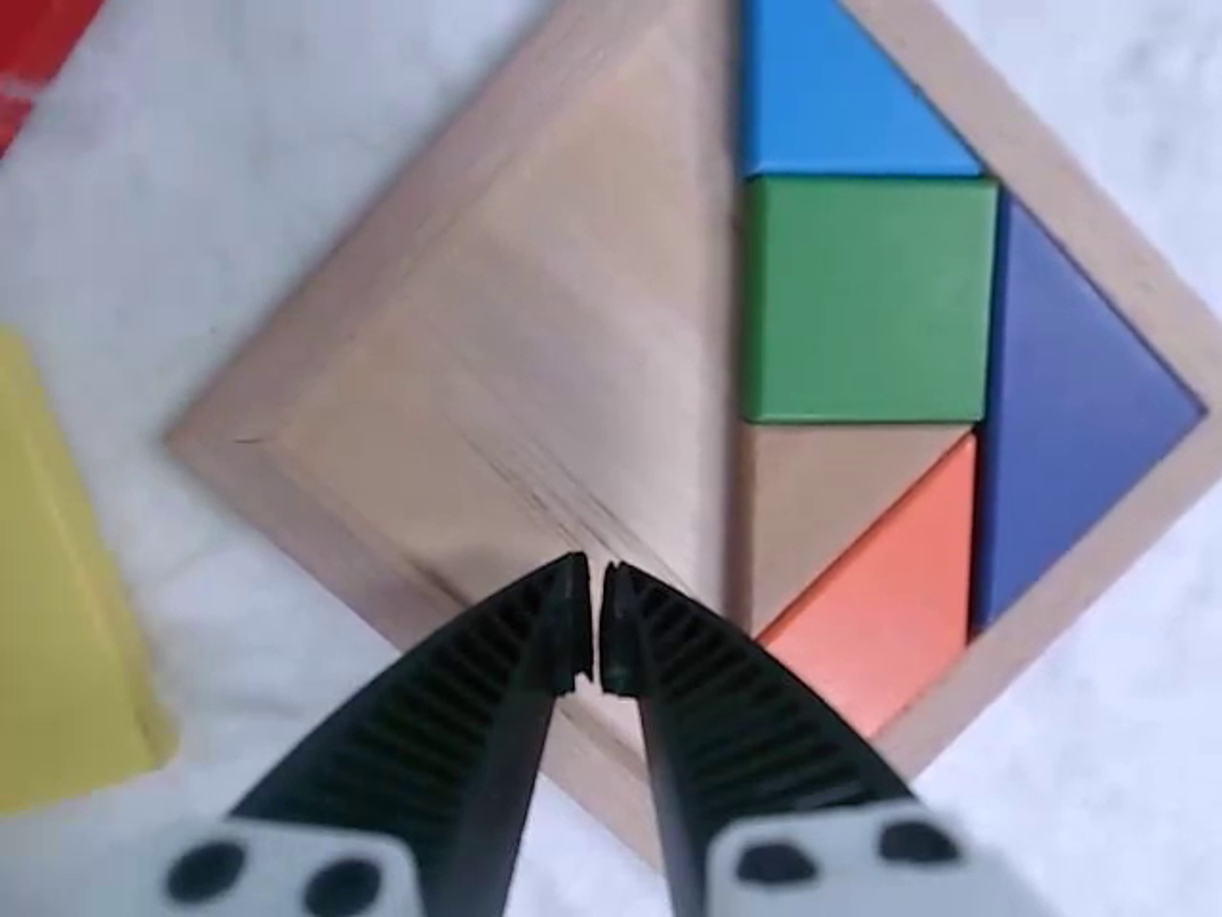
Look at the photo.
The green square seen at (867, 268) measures 3.5 centimeters across.
